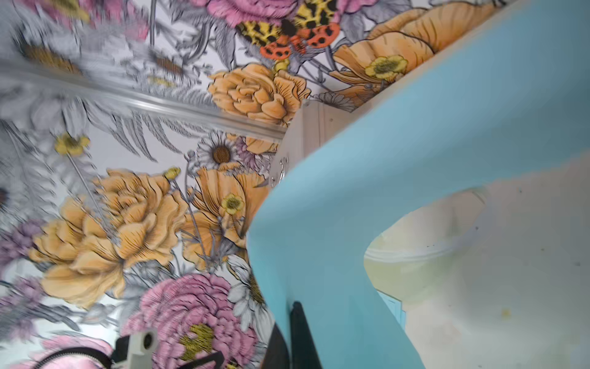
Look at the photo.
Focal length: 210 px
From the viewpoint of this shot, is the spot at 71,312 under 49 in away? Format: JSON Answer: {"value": true}
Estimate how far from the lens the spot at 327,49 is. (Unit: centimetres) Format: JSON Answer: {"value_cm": 33.8}
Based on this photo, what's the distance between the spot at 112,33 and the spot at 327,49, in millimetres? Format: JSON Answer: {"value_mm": 371}
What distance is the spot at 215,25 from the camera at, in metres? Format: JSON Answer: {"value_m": 0.316}
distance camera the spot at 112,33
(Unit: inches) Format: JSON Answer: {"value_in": 14.1}
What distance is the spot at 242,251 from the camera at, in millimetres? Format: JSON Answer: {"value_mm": 655}
